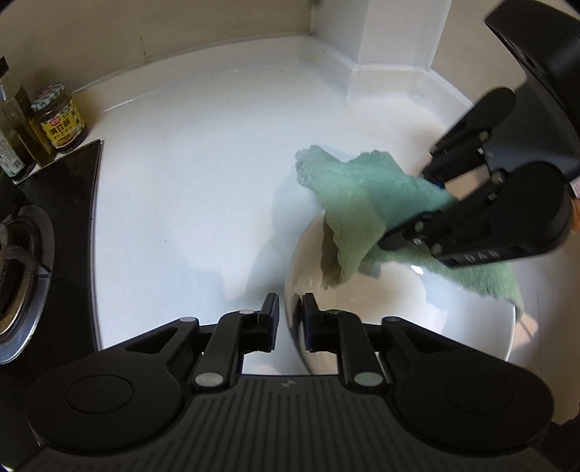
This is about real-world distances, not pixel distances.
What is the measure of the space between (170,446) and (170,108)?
0.372 metres

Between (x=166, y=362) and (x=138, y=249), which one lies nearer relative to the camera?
(x=166, y=362)

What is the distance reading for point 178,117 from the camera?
0.969 feet

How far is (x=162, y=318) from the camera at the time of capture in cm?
18.5

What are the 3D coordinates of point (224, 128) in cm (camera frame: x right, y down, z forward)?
(-7.5, -12.8, 28.5)

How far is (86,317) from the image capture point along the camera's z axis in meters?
0.173

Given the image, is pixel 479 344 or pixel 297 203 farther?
pixel 297 203

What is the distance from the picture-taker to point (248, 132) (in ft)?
0.924

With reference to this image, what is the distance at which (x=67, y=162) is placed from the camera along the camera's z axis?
25.4 cm

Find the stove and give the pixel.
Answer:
(22,261)

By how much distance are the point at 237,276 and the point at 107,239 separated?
5.32 inches

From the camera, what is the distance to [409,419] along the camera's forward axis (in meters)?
0.044

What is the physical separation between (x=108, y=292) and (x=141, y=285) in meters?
0.035

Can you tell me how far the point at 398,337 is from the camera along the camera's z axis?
7.8 centimetres

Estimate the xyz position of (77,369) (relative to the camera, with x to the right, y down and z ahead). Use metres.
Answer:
(-0.059, 0.036, 0.051)

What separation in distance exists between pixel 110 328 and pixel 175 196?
5.30 inches

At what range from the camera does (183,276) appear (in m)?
0.202
